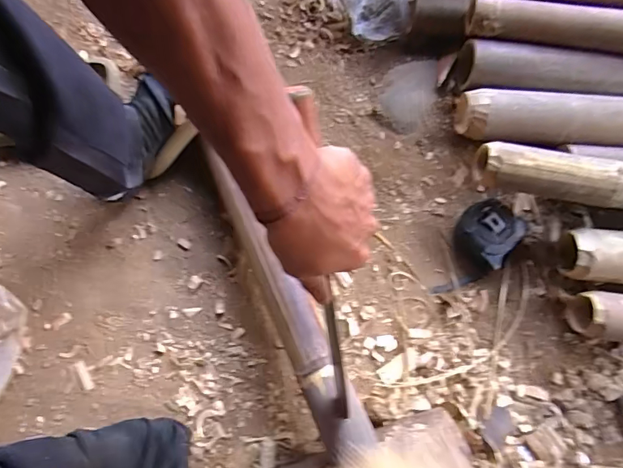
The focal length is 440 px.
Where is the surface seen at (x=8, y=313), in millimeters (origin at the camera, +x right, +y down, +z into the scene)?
(-365, 96, 519)

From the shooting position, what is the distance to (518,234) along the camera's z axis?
612 mm

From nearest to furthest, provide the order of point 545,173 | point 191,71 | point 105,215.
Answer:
point 191,71
point 545,173
point 105,215

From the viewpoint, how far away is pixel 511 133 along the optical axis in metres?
0.63

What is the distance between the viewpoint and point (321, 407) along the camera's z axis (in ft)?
1.61

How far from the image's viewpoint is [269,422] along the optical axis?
557 mm

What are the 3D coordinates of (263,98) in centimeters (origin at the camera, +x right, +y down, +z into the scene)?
(-2.6, -7.1, 23.7)

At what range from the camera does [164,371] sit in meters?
0.56

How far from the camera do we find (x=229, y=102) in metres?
0.23

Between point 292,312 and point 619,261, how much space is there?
1.352 feet

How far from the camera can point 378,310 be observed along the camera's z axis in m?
0.60

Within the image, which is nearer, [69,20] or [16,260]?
[16,260]

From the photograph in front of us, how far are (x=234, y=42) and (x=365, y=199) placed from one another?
144mm

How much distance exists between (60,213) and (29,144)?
0.607ft

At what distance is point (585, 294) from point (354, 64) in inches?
18.05

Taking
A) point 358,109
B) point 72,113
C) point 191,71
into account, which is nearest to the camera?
point 191,71

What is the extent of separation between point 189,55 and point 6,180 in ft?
1.81

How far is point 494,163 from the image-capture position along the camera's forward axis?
549 millimetres

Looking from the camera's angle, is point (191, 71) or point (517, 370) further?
point (517, 370)

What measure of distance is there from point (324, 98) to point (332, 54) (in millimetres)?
81

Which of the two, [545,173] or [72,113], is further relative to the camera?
[545,173]

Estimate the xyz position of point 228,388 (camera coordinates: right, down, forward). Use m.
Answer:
(-0.108, 0.201, 0.564)

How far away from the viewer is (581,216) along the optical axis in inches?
25.50
